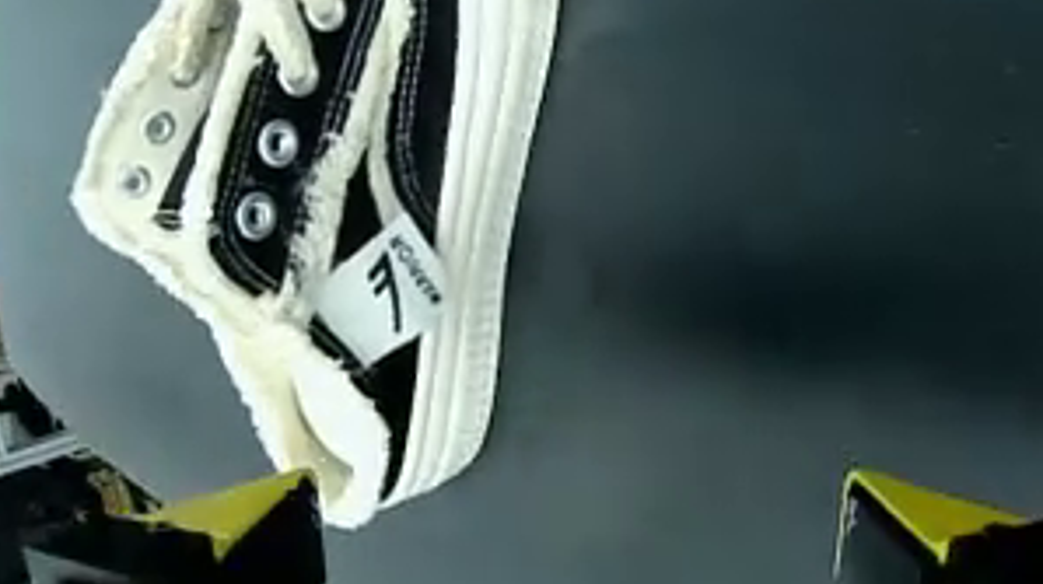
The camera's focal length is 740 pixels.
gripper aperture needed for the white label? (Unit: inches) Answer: Roughly 1.4 in
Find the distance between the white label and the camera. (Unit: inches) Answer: Roughly 7.6 in
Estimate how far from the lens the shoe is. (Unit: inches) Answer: Roughly 6.9 in
